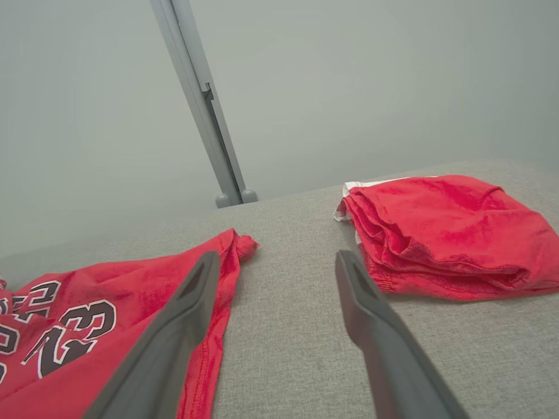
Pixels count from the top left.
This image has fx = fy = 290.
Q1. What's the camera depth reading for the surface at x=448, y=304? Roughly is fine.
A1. ~21 cm

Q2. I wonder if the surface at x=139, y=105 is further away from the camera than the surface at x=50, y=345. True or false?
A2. True

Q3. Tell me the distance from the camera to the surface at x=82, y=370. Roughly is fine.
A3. ~20 cm

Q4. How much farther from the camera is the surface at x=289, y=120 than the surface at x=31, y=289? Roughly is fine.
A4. ~40 cm

